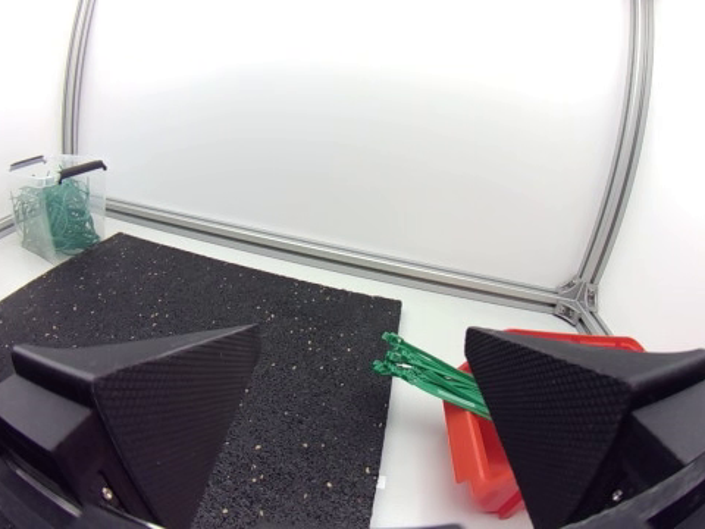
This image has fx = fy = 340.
Query: What is the distance between the camera and the point at (x=436, y=472)?
A) 9.4 cm
B) 13.3 cm
C) 26.8 cm
D) 18.9 cm
Result: C) 26.8 cm
Query: The point at (x=470, y=257) from the point at (x=109, y=257), distance?
A) 22.8 cm
B) 68.7 cm
C) 39.6 cm
D) 13.1 cm
Result: B) 68.7 cm
Query: Give me the range from the camera to the point at (x=226, y=81).
A) 207.8 cm
B) 107.6 cm
C) 55.7 cm
Result: C) 55.7 cm
Query: Estimate the distance from the camera to the point at (x=266, y=15).
A) 49.0 cm
B) 10.6 cm
C) 22.8 cm
Result: A) 49.0 cm
